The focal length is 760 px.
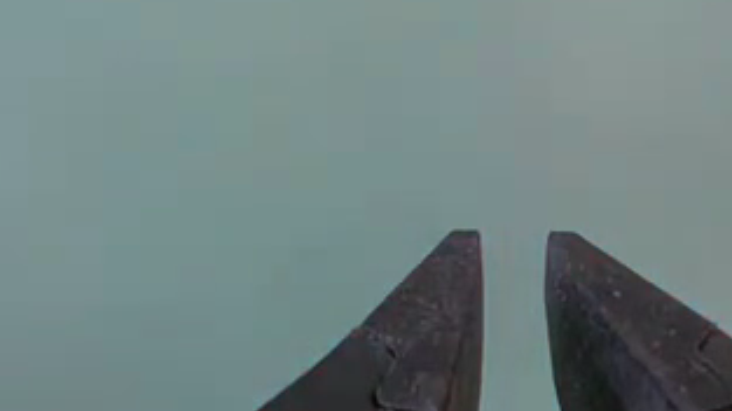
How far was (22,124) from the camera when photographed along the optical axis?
175 millimetres

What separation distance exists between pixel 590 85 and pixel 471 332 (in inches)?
4.63

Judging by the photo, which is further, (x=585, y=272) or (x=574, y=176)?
(x=574, y=176)

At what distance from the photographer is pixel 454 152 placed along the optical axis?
178mm

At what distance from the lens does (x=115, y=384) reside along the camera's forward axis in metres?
0.176

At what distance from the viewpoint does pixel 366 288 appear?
0.177 meters

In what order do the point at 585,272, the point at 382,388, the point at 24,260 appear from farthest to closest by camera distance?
the point at 24,260 → the point at 585,272 → the point at 382,388

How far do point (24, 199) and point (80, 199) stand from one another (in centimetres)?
1.2

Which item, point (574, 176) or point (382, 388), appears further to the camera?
point (574, 176)

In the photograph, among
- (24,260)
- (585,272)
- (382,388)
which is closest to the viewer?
(382,388)

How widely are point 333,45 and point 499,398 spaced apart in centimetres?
9.1

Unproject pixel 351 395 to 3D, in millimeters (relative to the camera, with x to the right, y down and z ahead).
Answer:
(-1, 15, 63)

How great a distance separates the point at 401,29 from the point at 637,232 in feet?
0.247

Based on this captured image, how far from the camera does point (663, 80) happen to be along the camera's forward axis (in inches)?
7.07

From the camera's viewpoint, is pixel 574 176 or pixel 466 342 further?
pixel 574 176

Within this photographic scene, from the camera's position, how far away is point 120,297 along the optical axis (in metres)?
0.176

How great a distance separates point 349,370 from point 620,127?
132 millimetres

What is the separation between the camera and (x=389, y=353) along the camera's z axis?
7.1 cm

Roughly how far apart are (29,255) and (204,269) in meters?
0.038

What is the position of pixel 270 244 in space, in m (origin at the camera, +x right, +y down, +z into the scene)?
(-0.021, 0.008, 0.177)

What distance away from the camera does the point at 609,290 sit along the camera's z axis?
8.3cm

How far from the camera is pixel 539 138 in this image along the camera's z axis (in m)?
0.178

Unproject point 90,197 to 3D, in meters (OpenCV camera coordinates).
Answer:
(-0.060, -0.002, 0.175)
